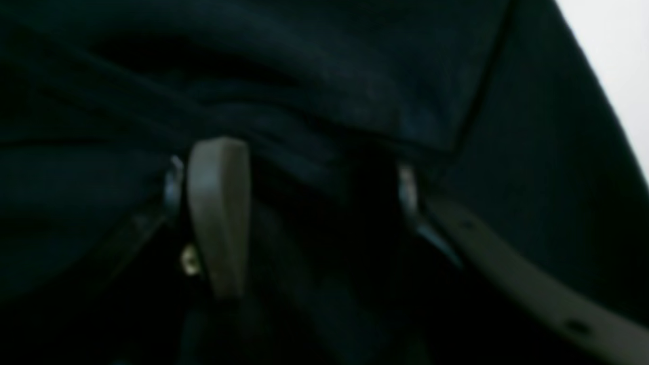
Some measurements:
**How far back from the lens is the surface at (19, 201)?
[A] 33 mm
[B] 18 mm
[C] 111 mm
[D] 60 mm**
C

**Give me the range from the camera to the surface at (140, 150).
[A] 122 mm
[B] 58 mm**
A

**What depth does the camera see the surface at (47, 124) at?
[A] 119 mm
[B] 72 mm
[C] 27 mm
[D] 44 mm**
A

